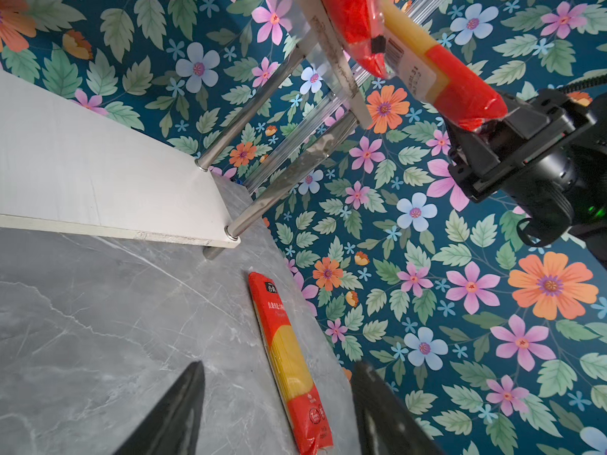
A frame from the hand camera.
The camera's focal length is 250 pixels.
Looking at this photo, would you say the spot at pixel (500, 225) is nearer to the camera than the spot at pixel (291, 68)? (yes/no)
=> No.
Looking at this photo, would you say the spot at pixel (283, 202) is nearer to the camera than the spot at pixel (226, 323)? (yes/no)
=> No.
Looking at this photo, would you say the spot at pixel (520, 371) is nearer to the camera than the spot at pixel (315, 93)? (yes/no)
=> Yes.
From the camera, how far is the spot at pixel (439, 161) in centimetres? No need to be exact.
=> Roughly 63 centimetres.
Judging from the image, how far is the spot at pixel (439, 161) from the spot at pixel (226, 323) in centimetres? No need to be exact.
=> Roughly 58 centimetres.
